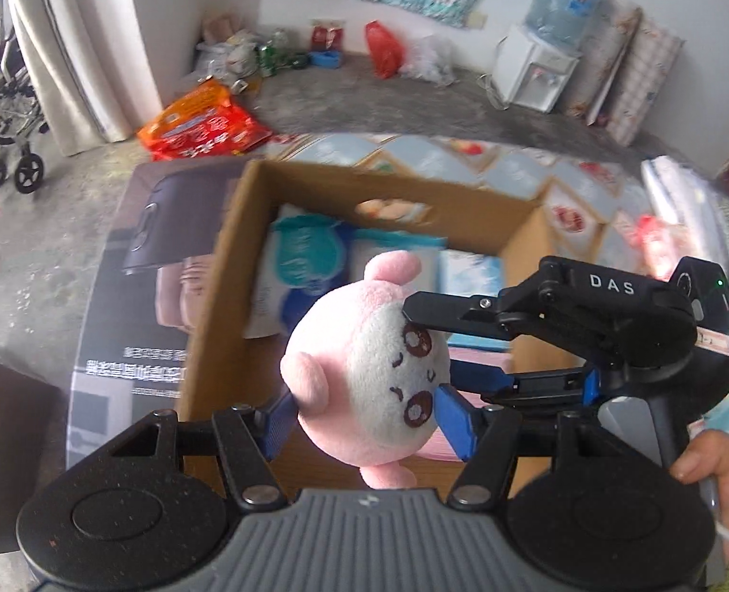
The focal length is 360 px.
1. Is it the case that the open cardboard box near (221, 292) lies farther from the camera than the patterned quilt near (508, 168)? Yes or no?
No.
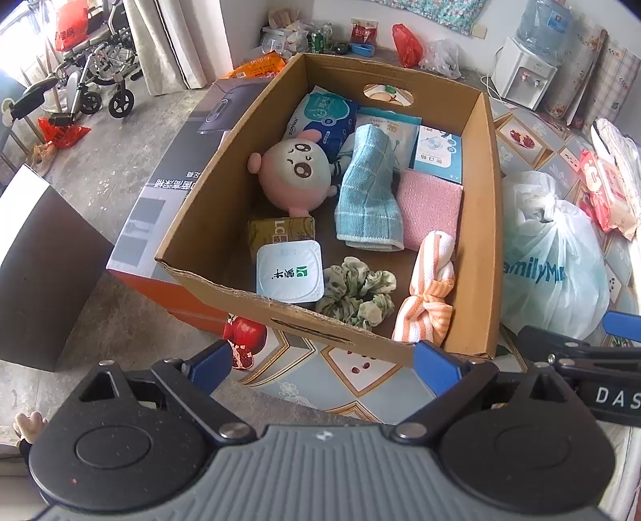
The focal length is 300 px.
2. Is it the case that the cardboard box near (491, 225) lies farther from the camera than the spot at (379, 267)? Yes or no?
No.
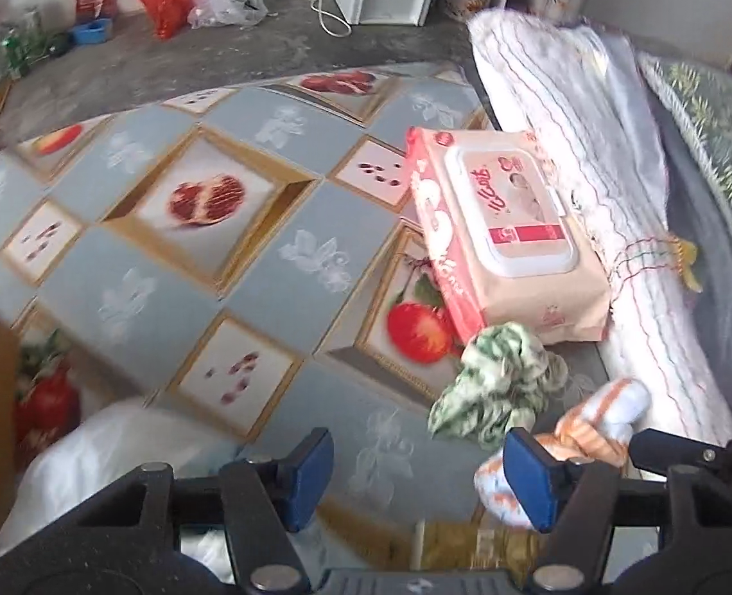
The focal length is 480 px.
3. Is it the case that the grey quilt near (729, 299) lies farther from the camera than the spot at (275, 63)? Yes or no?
No.
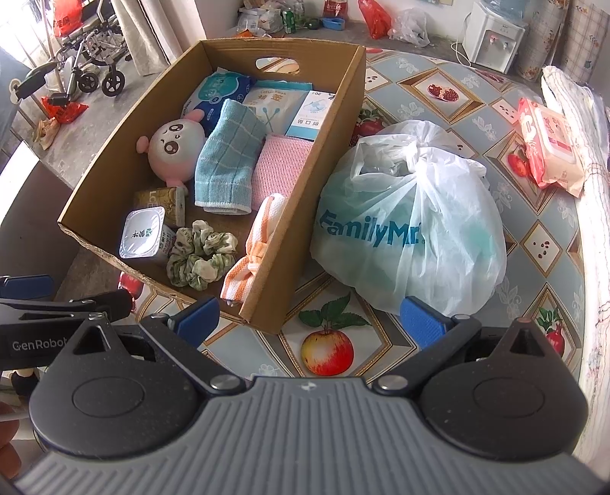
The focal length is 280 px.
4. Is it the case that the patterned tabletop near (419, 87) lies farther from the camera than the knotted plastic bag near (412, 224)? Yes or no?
Yes.
